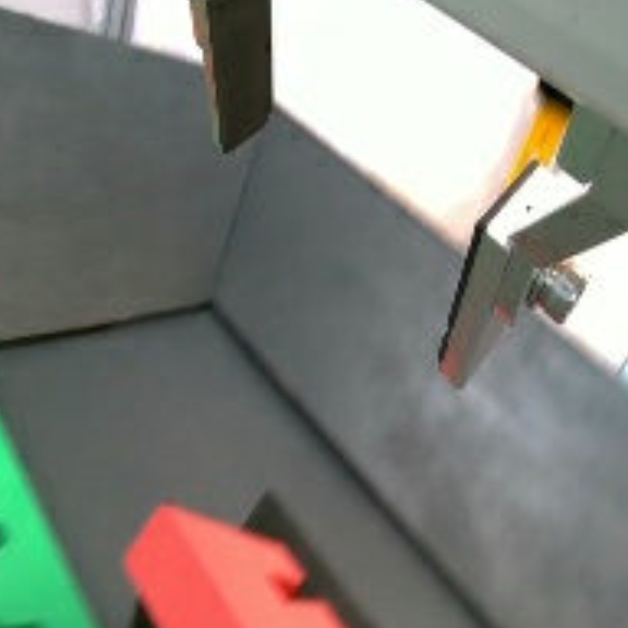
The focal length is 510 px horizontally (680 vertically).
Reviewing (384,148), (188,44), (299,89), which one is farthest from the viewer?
(188,44)

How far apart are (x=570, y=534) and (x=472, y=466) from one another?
85 mm

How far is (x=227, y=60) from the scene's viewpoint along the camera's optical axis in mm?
143

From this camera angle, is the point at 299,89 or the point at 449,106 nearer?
the point at 449,106

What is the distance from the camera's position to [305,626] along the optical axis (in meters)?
0.256

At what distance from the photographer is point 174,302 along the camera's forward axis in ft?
1.703

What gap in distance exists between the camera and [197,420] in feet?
1.422

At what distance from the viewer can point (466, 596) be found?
40.9 cm

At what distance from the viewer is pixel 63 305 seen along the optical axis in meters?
0.431

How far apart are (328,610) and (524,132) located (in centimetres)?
42.6

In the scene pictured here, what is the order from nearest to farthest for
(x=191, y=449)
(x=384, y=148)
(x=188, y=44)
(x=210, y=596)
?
(x=210, y=596) → (x=191, y=449) → (x=384, y=148) → (x=188, y=44)

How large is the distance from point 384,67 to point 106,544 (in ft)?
1.713

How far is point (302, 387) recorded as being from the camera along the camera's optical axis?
497 millimetres

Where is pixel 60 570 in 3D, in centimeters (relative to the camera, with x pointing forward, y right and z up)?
(24.2, -12.2, -9.3)

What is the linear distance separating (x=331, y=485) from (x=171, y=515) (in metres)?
0.257

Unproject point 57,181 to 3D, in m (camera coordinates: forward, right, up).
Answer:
(0.436, -0.221, 0.085)

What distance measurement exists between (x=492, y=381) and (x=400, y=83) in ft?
1.025

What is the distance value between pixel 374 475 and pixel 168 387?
191mm

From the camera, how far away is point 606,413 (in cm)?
44.4

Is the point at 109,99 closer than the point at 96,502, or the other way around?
the point at 96,502

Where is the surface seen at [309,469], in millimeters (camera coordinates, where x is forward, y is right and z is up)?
(449, -4, -103)

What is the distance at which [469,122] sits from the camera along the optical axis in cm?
58.4

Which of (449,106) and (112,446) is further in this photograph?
(449,106)
